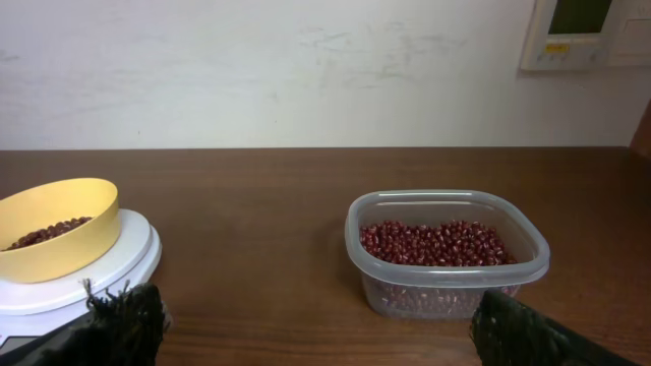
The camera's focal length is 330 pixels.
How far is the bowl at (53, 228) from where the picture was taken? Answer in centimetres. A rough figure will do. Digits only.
34

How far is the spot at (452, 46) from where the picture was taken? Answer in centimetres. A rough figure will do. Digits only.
54

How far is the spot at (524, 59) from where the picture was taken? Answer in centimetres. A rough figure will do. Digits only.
54

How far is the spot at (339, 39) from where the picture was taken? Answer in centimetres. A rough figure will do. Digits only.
54

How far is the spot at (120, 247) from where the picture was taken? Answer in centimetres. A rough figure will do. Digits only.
32

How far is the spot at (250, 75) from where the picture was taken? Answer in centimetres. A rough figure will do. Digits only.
57

